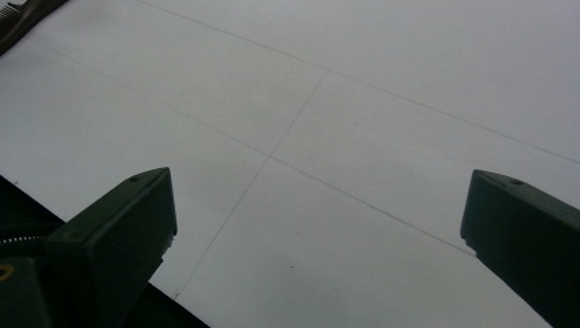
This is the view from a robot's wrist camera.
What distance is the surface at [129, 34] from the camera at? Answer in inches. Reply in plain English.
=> About 11.1 inches from the camera.
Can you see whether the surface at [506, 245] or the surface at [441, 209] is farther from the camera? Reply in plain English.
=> It's the surface at [441, 209].
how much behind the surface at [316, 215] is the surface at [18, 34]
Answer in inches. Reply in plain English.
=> Roughly 3.7 inches farther from the camera.
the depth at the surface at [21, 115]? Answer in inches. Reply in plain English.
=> The depth is 9.7 inches.
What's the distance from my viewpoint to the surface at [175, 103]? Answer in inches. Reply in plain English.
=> 9.5 inches or so.
